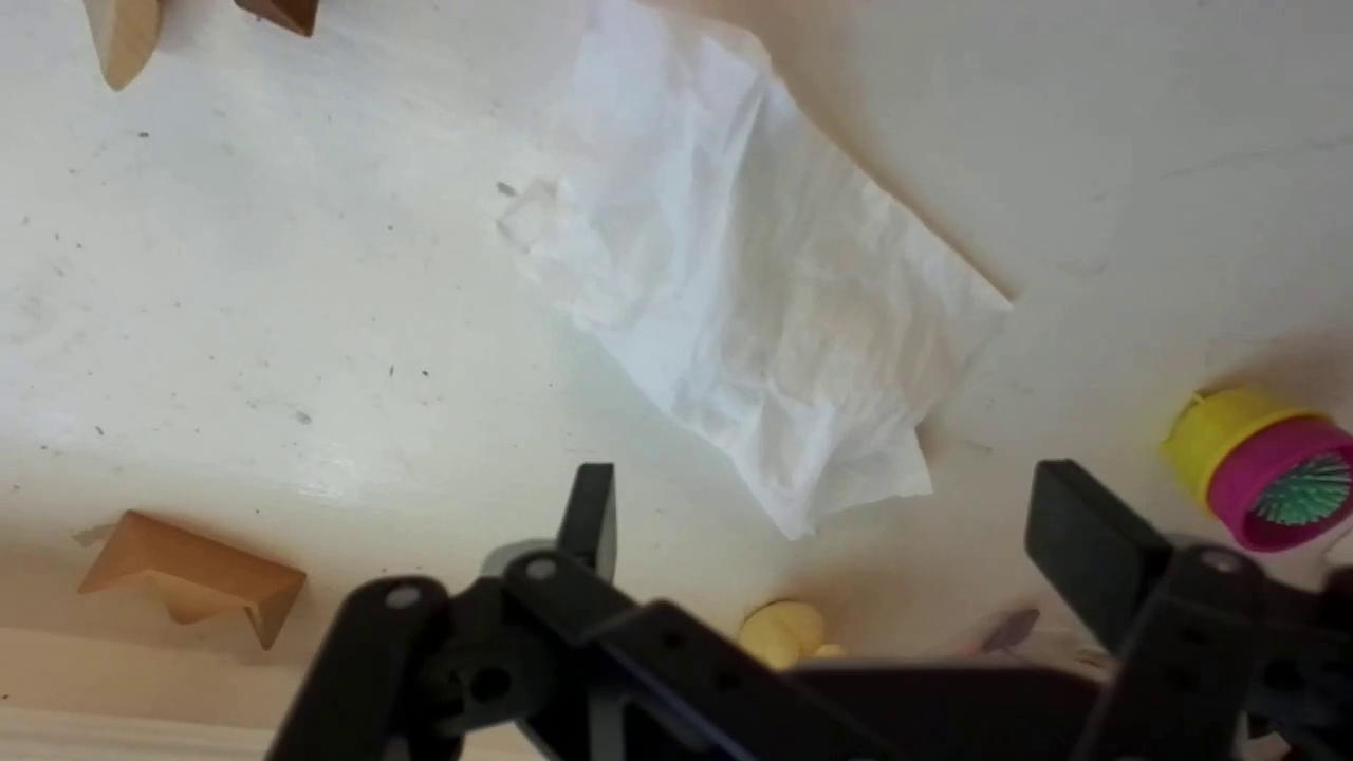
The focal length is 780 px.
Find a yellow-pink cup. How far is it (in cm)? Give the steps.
Pixel: (1267, 465)
Endpoints: (1223, 524), (1306, 409)
Span in pixels = sqrt((1306 - 1223)**2 + (524 - 409)**2) = 142 px
True span ~ 5.5 cm
Distance = focal length * true span / span in pixels = 780 * 5.5 / 142 = 30.2 cm
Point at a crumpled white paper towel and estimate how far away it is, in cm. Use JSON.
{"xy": [740, 276], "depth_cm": 23.1}
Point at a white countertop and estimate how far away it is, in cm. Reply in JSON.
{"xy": [350, 350], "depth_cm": 25.1}
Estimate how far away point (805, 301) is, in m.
0.26
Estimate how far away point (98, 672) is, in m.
0.30
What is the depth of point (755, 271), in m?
0.23
